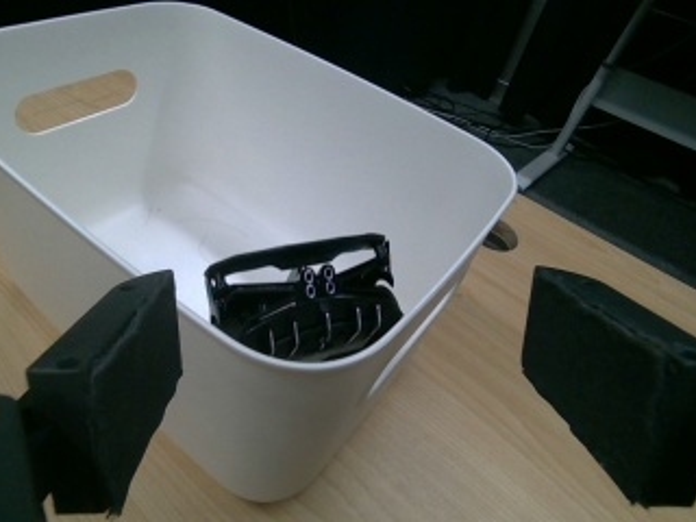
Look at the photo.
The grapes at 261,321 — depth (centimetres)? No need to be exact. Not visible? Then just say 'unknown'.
unknown
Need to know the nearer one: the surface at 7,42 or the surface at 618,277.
The surface at 7,42
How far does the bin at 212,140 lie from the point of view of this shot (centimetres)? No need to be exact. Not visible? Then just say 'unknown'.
Around 36 centimeters
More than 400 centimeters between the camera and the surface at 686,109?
No
